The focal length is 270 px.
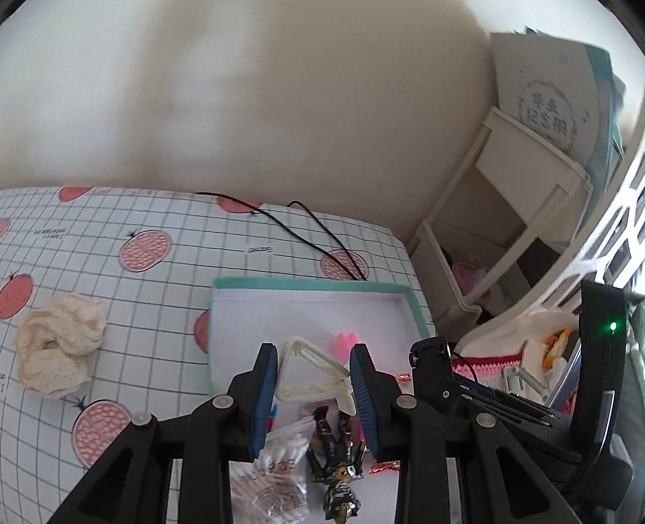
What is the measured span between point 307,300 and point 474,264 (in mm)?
418

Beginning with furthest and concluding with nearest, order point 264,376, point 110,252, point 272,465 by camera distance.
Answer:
point 110,252 → point 272,465 → point 264,376

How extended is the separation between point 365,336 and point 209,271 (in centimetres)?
18.6

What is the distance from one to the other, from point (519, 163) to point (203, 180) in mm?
500

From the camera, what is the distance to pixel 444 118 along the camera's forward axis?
1.224ft

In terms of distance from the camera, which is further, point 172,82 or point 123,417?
point 172,82

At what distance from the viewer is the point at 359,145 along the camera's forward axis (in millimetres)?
412

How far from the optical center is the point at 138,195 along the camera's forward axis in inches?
12.54

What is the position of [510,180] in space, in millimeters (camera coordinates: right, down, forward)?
(278, -126, 318)

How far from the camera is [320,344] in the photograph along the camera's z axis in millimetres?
260

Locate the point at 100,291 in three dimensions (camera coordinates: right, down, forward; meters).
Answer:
(-0.233, 0.026, 0.213)

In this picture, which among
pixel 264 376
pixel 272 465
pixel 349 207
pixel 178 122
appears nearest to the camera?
pixel 264 376

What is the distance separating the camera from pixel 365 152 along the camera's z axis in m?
0.42

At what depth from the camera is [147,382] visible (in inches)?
7.06

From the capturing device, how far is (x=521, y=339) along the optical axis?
1.136 feet

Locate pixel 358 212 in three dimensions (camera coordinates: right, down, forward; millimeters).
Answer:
(69, -95, 509)

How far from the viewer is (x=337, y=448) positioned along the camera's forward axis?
17.1 centimetres

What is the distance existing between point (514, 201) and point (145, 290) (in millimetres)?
478

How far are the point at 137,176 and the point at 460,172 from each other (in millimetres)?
573

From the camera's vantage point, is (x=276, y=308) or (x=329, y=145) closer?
(x=276, y=308)

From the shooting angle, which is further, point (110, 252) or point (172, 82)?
point (172, 82)

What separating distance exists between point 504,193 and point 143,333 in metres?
0.49

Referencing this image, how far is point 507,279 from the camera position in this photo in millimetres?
597
